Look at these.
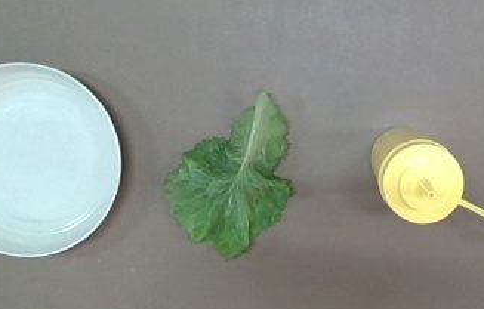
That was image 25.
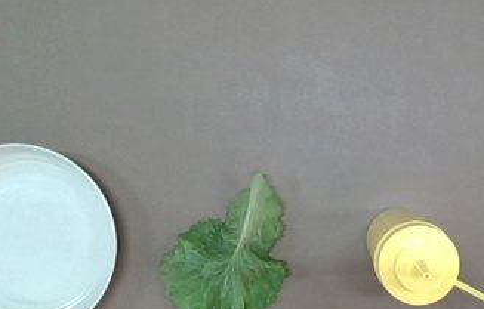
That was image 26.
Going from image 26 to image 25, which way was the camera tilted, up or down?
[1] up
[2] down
[2]
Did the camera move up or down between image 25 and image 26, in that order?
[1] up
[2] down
[1]
